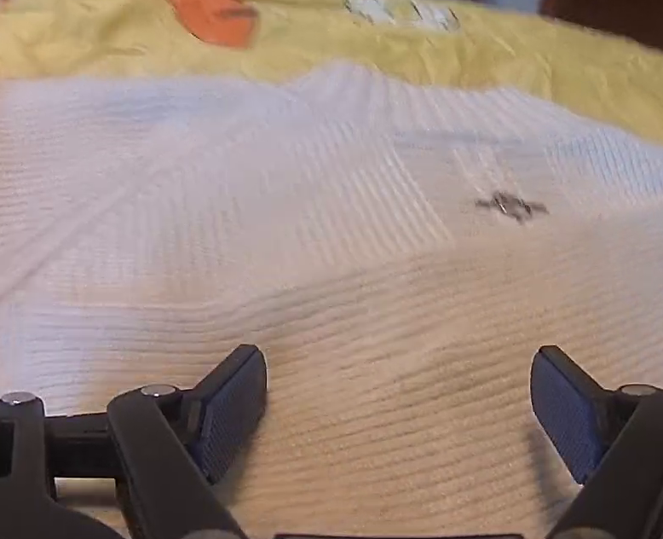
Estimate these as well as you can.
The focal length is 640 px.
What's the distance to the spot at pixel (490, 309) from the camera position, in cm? 21.3 centimetres
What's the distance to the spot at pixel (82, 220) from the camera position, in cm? 19.9 centimetres
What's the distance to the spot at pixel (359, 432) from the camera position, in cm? 16.2 centimetres
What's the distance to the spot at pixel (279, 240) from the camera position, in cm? 22.2 centimetres
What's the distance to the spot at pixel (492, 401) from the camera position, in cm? 17.7 centimetres
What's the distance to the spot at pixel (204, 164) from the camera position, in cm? 24.5 centimetres
